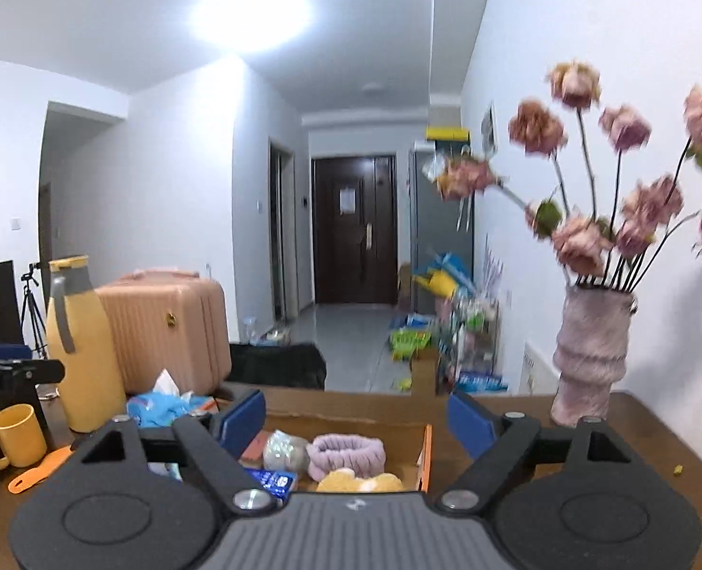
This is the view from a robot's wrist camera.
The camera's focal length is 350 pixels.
What's the straight distance from the spot at pixel (644, 351) over to the spot at pixel (464, 75)? I need it in cm. No need to be exact.
Approx. 306 centimetres
What's the straight distance from the spot at pixel (373, 123) over to the spot at pixel (129, 206)? I need it in cm. No need to be exact.
Approx. 322 centimetres
What's the straight distance from the spot at pixel (333, 323) over to the spot at pixel (491, 150)? I need it in cm. No need to be exact.
Approx. 269 centimetres
depth of the spot at pixel (373, 123)
I need it in cm. No need to be exact.
Approx. 447 centimetres
What's the z-distance of the spot at pixel (333, 323) from the camera? I need it in cm. No need to be exact.
Approx. 411 centimetres
